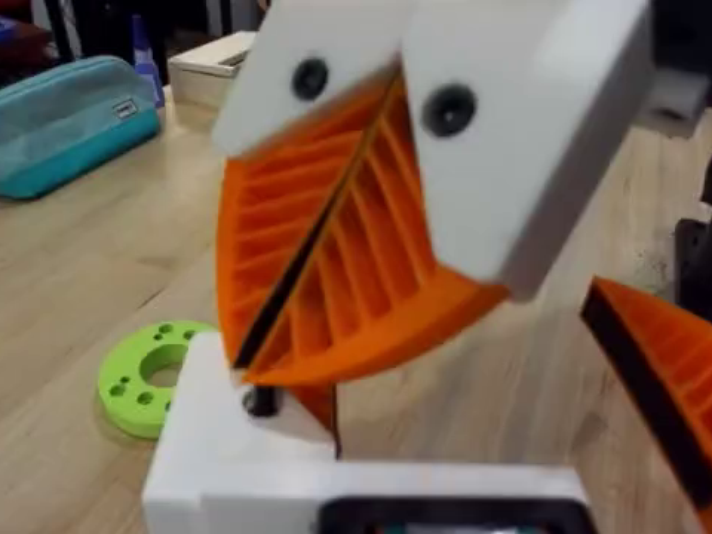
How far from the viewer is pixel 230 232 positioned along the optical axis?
16.2cm

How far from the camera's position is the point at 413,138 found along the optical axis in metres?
0.14

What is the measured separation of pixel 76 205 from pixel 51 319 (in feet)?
0.57

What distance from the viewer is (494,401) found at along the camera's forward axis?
36.8 cm

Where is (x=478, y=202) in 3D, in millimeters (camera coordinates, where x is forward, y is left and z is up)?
(115, -26, 14)

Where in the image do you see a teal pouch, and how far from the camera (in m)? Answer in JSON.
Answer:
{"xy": [49, 122], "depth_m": 0.553}

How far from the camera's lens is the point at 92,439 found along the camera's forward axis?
324 mm

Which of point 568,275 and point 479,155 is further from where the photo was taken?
point 568,275

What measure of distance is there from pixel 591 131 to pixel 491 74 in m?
0.02

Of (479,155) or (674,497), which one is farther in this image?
(674,497)

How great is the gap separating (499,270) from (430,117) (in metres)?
0.04

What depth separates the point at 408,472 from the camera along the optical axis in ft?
0.27

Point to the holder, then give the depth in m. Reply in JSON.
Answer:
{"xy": [214, 448], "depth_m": 0.095}

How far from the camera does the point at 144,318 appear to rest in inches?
16.18

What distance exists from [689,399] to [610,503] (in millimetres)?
231

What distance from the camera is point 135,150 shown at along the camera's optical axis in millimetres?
639

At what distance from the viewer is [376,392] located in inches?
14.44

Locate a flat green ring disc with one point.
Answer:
[152,380]

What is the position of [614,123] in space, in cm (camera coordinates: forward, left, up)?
(12.3, -5.7, 3.2)
